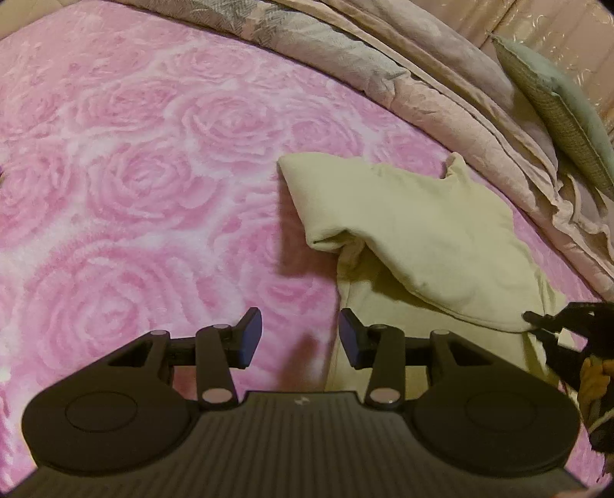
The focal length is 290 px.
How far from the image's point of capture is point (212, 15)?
36.8 centimetres

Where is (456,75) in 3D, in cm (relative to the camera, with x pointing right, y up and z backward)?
(25.8, 29.1, -37.6)

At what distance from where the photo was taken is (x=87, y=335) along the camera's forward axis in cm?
13.4

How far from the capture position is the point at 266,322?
0.617 ft

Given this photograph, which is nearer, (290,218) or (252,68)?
(290,218)

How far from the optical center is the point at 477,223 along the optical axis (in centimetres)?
35.2

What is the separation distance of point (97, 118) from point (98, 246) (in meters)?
0.162

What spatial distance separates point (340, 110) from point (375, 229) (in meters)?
0.249

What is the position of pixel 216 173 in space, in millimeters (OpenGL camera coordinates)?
(-78, 63, -239)

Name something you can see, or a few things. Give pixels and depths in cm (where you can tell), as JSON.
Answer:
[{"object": "pink rose-patterned bedspread", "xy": [146, 184], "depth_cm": 20.6}, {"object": "rumpled beige quilt", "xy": [441, 87], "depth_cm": 39.6}, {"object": "cream shirt", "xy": [415, 225]}, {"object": "grey-green pillow", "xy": [553, 111]}]

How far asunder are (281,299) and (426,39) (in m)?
0.472

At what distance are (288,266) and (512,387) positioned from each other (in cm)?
17.9

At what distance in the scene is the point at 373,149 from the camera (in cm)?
35.4

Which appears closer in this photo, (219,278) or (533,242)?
(219,278)

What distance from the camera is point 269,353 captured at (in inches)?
6.95

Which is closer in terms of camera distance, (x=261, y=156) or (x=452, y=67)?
(x=261, y=156)

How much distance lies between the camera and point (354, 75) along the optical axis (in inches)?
15.90

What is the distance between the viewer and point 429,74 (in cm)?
39.4
